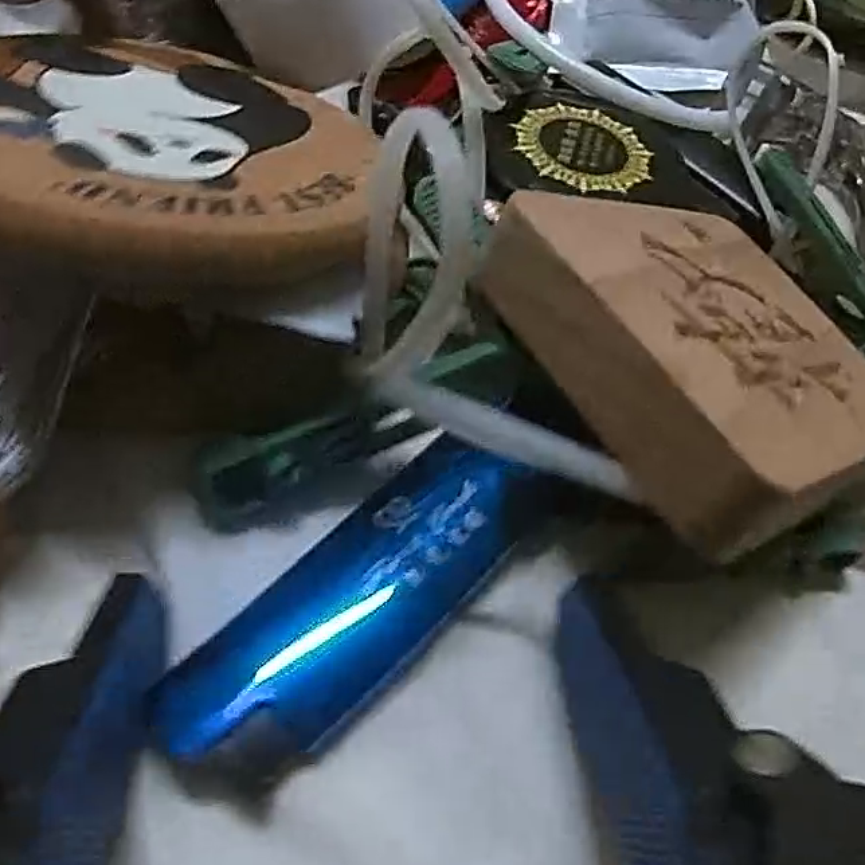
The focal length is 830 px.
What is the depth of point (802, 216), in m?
0.153
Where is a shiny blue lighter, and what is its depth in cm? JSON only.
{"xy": [321, 641], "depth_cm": 10.5}
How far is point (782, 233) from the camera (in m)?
0.156
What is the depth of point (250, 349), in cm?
13.7
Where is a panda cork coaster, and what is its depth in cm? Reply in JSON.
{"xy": [128, 163], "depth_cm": 11.3}
